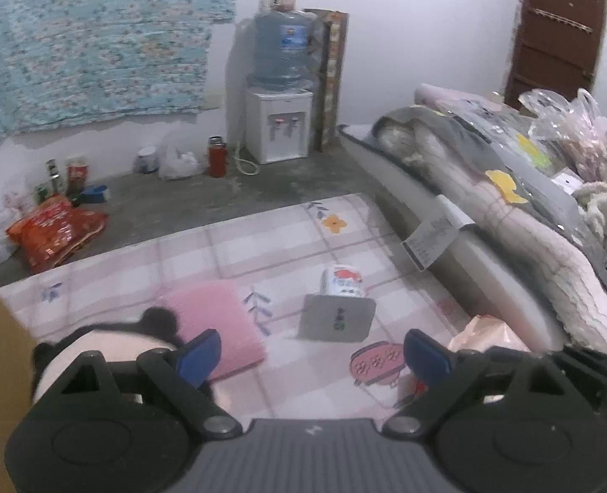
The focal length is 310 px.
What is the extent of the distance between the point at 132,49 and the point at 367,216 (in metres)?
1.372

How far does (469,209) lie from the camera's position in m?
0.340

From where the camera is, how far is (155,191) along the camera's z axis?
1322 mm

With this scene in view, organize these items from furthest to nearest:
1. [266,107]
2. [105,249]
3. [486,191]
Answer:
[266,107] → [105,249] → [486,191]

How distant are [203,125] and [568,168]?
1552 mm

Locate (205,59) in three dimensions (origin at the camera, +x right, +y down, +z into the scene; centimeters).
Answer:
(-47.4, -90.1, 126.7)

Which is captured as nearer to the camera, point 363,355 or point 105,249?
point 363,355

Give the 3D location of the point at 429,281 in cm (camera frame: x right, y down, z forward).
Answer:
(16.7, 4.6, 39.2)

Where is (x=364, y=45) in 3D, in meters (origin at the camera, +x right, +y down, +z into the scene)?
(0.326, -1.113, 1.458)

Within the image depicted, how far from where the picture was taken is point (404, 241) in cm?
44.7

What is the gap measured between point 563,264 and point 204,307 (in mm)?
386

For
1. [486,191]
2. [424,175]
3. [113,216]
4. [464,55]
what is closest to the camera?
[486,191]

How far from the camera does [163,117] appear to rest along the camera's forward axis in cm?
137.2

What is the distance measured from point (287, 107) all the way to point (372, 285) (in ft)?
4.006

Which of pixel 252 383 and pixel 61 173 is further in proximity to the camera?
pixel 61 173

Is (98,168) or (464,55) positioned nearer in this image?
(98,168)

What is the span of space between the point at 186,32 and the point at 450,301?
1.511 meters

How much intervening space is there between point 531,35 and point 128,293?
3049mm

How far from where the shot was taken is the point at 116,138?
51.78 inches

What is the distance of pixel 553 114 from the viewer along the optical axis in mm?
417

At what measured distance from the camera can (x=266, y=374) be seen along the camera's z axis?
0.291 metres

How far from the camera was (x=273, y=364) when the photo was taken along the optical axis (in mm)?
299

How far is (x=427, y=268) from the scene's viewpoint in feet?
1.245
